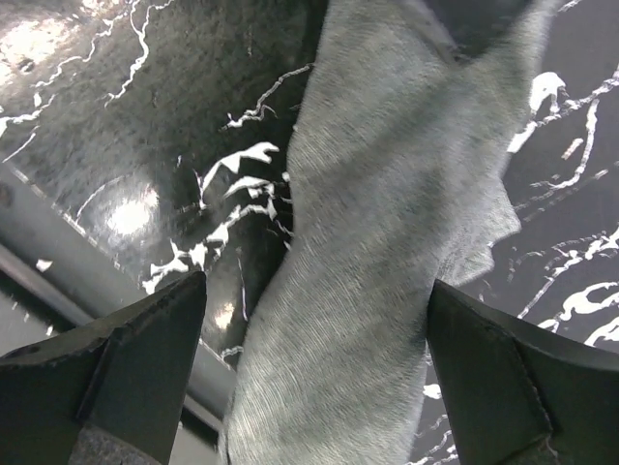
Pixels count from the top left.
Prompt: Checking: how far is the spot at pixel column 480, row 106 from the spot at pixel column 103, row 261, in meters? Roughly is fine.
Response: 0.17

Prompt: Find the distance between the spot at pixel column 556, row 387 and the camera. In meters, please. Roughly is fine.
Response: 0.07

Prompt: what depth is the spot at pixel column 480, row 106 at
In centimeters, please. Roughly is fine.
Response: 14

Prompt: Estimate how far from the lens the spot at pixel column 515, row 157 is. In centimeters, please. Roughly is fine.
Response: 17

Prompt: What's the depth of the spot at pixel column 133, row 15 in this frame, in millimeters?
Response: 126

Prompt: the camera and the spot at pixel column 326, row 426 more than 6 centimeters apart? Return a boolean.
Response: True

